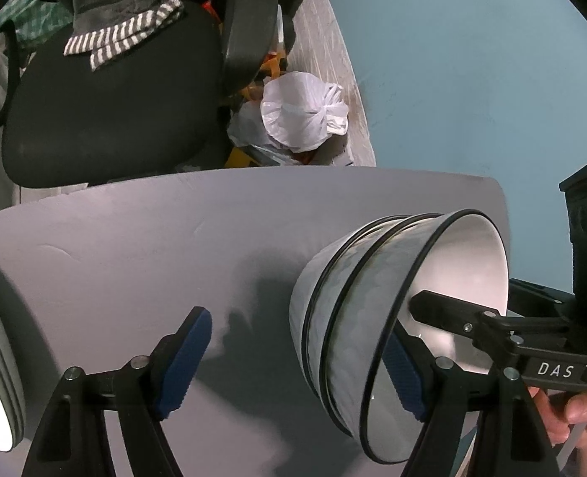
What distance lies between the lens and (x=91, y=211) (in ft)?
0.40

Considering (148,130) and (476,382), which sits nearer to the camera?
(476,382)

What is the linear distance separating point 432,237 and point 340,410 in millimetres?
70

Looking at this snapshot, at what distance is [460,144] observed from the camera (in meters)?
0.31

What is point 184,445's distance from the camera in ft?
0.44

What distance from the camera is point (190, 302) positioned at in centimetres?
14.1

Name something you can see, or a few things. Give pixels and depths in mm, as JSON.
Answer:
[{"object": "worktop", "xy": [144, 260], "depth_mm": 132}]

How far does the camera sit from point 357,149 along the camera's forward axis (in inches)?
22.47

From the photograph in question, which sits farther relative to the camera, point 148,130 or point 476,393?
point 148,130

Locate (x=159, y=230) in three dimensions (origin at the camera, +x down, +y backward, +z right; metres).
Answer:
(-0.005, -0.136, -0.079)

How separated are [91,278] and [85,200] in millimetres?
49

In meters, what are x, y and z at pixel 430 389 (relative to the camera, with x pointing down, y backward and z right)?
(0.047, -0.063, 0.043)

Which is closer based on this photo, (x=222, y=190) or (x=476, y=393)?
(x=476, y=393)

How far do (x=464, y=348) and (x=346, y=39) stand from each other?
2.248ft

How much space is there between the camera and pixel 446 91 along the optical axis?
0.30 metres

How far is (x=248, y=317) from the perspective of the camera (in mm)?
152

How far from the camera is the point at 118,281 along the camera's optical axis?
0.414ft

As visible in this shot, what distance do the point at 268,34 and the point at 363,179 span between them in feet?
0.67
